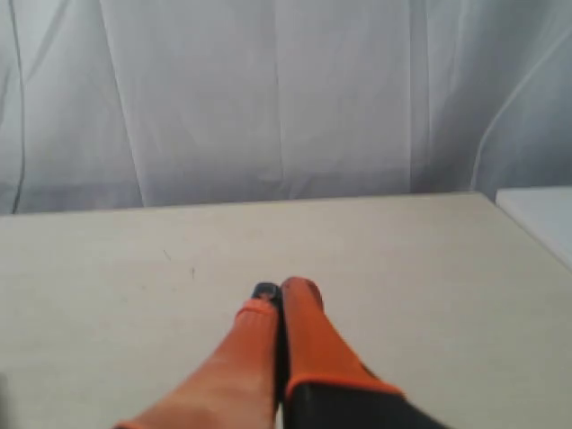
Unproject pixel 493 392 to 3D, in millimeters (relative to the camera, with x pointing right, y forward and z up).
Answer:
(166, 367, -142)

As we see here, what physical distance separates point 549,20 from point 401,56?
211 millimetres

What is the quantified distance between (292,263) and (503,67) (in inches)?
17.67

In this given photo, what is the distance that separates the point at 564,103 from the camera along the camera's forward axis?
2.308ft

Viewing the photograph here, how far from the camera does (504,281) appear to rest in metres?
0.489

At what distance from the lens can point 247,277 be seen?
0.509m

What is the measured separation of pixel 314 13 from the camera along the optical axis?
0.622 metres

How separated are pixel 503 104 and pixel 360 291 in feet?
1.414

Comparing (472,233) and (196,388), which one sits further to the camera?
(472,233)

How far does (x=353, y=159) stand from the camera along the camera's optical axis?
0.748 metres

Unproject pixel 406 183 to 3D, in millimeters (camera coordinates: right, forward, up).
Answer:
(211, 774, 54)

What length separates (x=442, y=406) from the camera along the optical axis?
0.357m

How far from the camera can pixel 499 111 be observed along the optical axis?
2.329ft

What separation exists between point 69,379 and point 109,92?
44.1cm

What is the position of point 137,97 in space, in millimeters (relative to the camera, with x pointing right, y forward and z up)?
(-229, 677, 180)

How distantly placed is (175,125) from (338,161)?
0.898 feet

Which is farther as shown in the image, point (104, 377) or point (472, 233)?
point (472, 233)

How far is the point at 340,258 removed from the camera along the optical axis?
53.6 centimetres

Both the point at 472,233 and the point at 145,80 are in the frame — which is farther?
the point at 145,80

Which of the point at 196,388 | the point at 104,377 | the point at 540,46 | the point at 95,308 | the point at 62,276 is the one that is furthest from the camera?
the point at 540,46

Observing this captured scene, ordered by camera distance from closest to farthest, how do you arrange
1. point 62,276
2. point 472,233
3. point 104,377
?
1. point 104,377
2. point 62,276
3. point 472,233

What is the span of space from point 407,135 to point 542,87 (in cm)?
21.3

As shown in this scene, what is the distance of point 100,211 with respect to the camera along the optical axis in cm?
66.0
